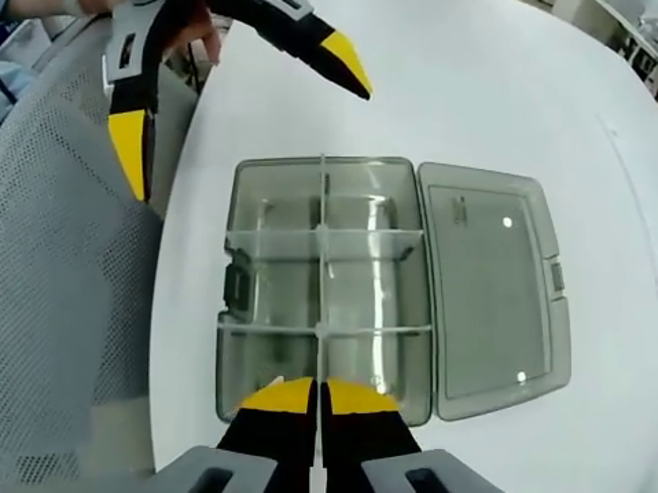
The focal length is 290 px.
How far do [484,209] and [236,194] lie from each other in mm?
171

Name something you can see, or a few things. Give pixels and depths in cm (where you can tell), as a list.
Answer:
- long clear divider (322, 287)
- mesh chair (46, 272)
- box (232, 370): 14.7 cm

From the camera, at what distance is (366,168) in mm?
185

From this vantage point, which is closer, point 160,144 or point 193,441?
point 193,441

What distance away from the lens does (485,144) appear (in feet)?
0.791

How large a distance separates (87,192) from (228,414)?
0.221 metres

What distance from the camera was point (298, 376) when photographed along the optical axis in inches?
7.03

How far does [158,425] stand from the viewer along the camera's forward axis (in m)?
0.165

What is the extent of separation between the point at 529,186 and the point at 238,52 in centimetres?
35.8

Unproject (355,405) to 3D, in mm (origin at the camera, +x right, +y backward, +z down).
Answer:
(9, -84, 52)

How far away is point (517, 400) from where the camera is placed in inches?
5.42

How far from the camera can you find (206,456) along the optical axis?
5.1 centimetres

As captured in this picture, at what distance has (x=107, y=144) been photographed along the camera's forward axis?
0.199 meters

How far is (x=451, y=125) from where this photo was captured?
24.8cm

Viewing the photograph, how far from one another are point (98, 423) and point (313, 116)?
1.091 feet

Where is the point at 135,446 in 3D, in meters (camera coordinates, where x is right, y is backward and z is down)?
(-0.164, -0.162, 0.172)

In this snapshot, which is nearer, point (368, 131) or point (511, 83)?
point (368, 131)

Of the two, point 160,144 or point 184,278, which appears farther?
point 160,144
